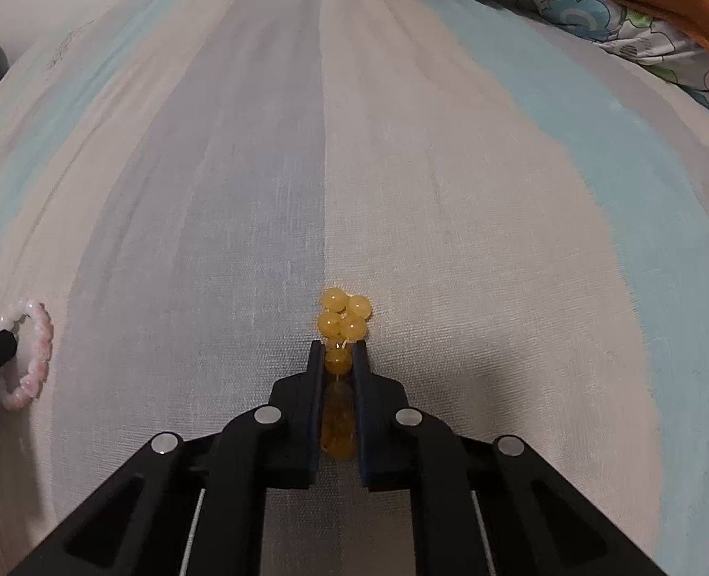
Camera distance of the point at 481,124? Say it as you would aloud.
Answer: Nineteen centimetres
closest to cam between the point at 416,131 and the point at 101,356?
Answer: The point at 101,356
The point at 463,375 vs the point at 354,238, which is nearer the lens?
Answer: The point at 463,375
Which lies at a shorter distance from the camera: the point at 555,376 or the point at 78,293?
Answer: The point at 555,376
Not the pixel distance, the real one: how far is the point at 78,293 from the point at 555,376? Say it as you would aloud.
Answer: Twenty-four centimetres
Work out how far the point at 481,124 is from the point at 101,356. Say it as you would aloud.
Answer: Twenty-six centimetres
